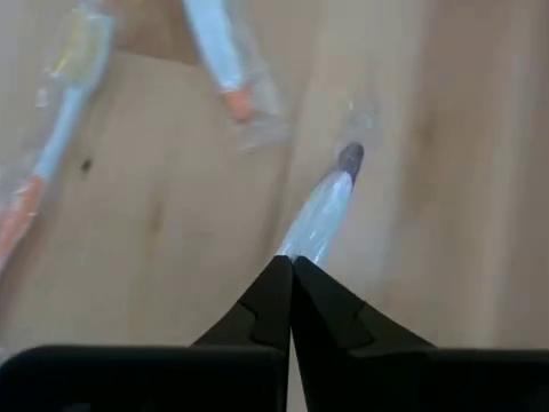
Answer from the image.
the bench at (461, 172) distance from the wrapped toothbrush at (321, 214) ... 6.0 cm.
depth at the wrapped toothbrush at (321, 214) ... 14.1 cm.
distance from camera to pixel (207, 184) ... 14.3 cm.
range pixel (207, 184) to pixel (379, 47) ... 9.1 cm.
the bench at (461, 172) depth (from camera) ... 15.1 cm.
range to pixel (379, 237) ... 14.5 cm.
lens-to-pixel (503, 25) distance ... 16.2 cm.
